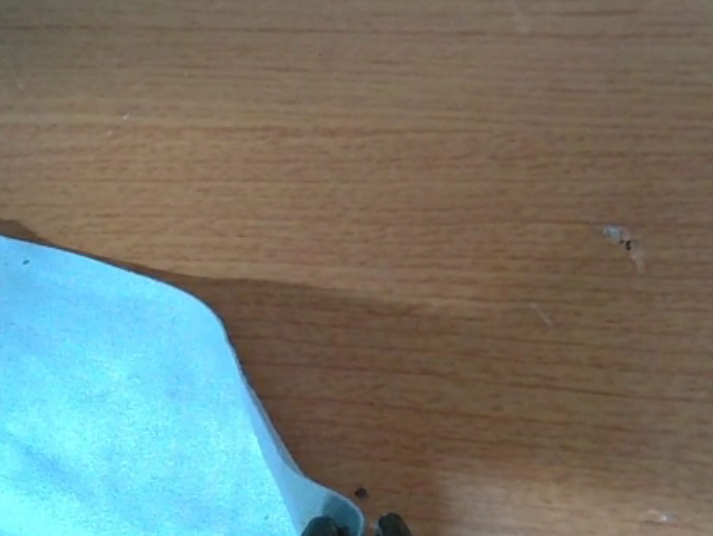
the cloth at pixel 57,487 to the surface at 149,313 dist: 4 cm.
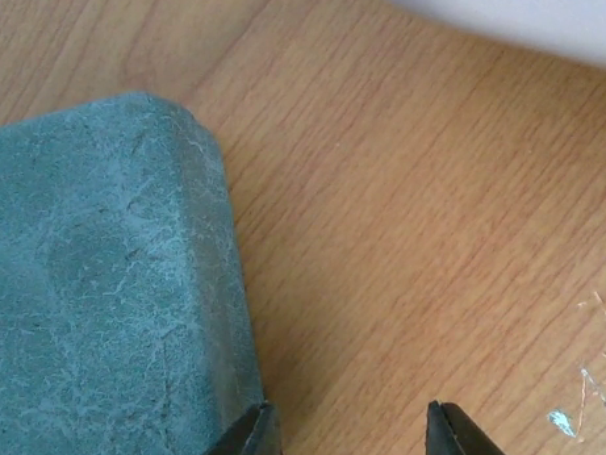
the table at pixel 455,220 to the blue-grey case at pixel 74,351 dist: 9 cm.
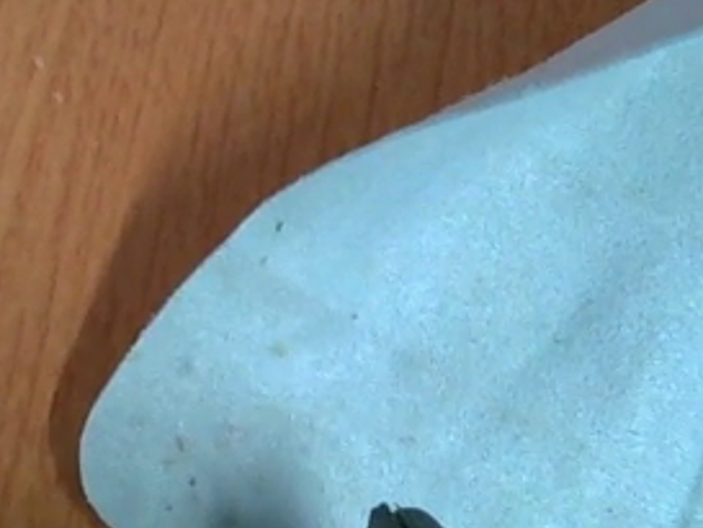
the surface at 91,305 to the surface at 366,330 dist: 3 cm.
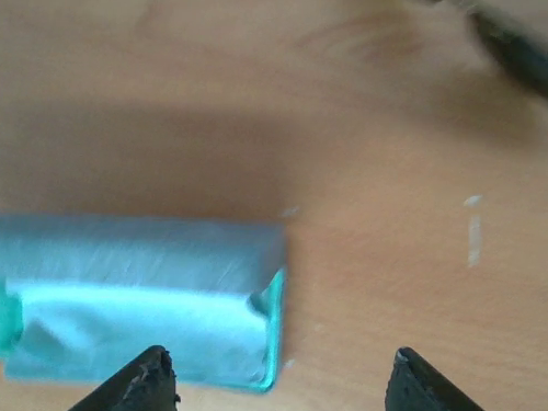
the black sunglasses at pixel 505,50 to the case at pixel 122,252 dist: 17 cm.
